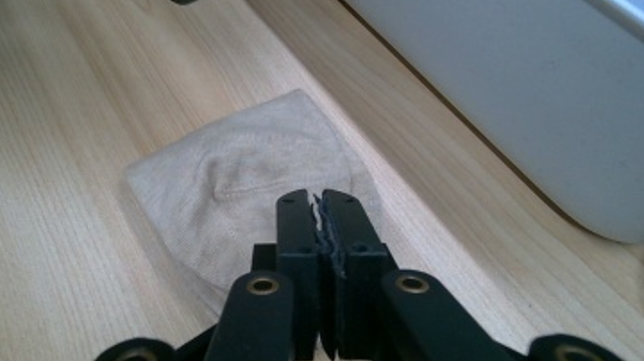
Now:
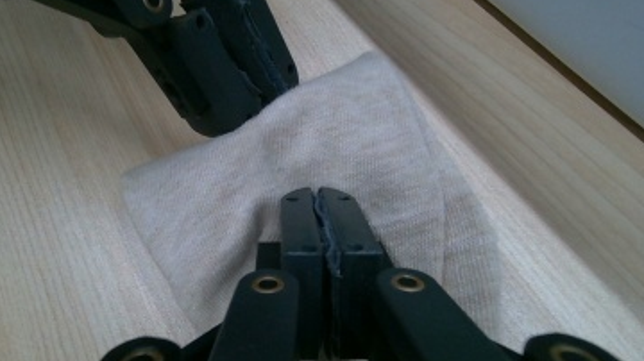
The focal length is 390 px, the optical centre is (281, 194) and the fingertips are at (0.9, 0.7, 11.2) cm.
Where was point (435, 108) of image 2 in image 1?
[350, 118]
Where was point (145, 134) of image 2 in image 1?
[134, 136]
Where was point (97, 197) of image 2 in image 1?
[97, 181]
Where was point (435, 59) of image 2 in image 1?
[352, 84]
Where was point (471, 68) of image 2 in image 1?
[377, 92]
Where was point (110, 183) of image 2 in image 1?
[106, 170]
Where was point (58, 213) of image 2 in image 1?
[67, 197]
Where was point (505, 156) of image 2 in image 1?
[397, 154]
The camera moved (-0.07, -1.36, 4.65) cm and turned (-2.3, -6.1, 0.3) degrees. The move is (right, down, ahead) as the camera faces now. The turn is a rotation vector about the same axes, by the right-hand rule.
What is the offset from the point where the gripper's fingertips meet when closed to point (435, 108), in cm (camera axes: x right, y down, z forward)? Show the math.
In image 1: (350, 118)
Lens distortion: small
Corrected for the turn = (350, 118) rotated by (2.3, 6.1, -0.3) degrees = (394, 99)
Parallax in x = 394 - 435 = -41 px
Pixels from centre = 394 - 281 = 113 px
Depth = (focal length * move right - pixels from centre * move ahead) / parallax = (390 * (-0.07) - 113 * 4.65) / (-41) = (-27.3 - 525.45) / (-41) = -552.75 / (-41) = 13.5 cm
Right of the camera = (x - centre x) * depth / focal length = (435 - 281) * 13.5 / 390 = 5.3 cm
Down from the camera = (y - centre y) * depth / focal length = (108 - 194) * 13.5 / 390 = -3.0 cm
From the fingertips = (right, down, depth) - fingertips = (5.3, -3.0, 13.5) - (0.9, 0.7, 11.2) = (4.4, -3.7, 2.3) cm
Between the fingers? no
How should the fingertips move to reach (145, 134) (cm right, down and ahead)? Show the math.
In image 1: (134, 136)
Lens distortion: small
Corrected for the turn = (134, 136) rotated by (2.3, 6.1, -0.3) degrees = (179, 123)
Parallax in x = 179 - 145 = 34 px
Pixels from centre = 179 - 281 = -102 px
Depth = (focal length * move right - pixels from centre * move ahead) / parallax = (390 * (-0.07) - (-102) * 4.65) / 34 = (-27.3 - (-474.3)) / 34 = 447 / 34 = 13.1 cm
Right of the camera = (x - centre x) * depth / focal length = (145 - 281) * 13.1 / 390 = -4.6 cm
Down from the camera = (y - centre y) * depth / focal length = (134 - 194) * 13.1 / 390 = -2.0 cm
From the fingertips = (right, down, depth) - fingertips = (-4.6, -2.0, 13.1) - (0.9, 0.7, 11.2) = (-5.5, -2.7, 1.9) cm
Between the fingers? no
